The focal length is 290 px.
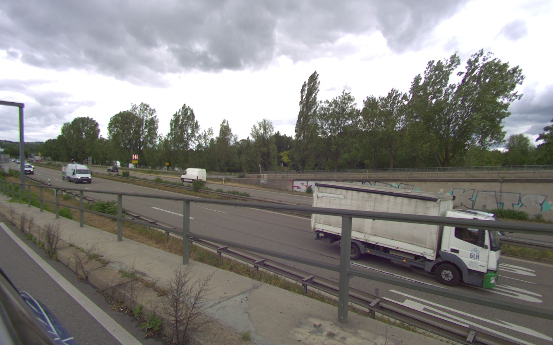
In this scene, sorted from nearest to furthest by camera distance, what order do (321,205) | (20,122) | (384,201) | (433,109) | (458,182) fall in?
1. (384,201)
2. (321,205)
3. (20,122)
4. (458,182)
5. (433,109)

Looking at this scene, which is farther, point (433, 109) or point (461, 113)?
point (461, 113)

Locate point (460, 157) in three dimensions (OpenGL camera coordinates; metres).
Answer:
(27.67, 1.96, -42.11)

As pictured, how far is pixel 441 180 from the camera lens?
96.0ft

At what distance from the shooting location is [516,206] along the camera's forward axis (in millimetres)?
25547

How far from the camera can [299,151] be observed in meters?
56.8

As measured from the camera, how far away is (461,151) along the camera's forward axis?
141 ft

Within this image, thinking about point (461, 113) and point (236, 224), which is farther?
point (461, 113)

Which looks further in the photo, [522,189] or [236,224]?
[522,189]

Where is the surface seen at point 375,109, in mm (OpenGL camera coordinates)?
(15644, 9072, -43432)

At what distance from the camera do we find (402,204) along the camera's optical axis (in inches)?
447

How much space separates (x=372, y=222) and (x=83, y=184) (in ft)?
148

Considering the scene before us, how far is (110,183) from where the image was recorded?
4568 cm

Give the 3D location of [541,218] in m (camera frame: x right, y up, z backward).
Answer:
(22.91, -3.91, -24.41)

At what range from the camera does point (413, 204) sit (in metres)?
12.4

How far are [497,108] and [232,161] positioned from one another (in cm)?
5557

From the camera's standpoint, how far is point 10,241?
660 centimetres

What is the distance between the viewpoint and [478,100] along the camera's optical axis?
123 feet

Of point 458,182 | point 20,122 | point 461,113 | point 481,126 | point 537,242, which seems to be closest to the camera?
point 537,242

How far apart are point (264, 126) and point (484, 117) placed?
39.6m

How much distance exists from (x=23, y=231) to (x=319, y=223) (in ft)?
34.4

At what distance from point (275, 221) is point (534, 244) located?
14081mm

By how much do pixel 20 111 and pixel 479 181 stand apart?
41.2 metres
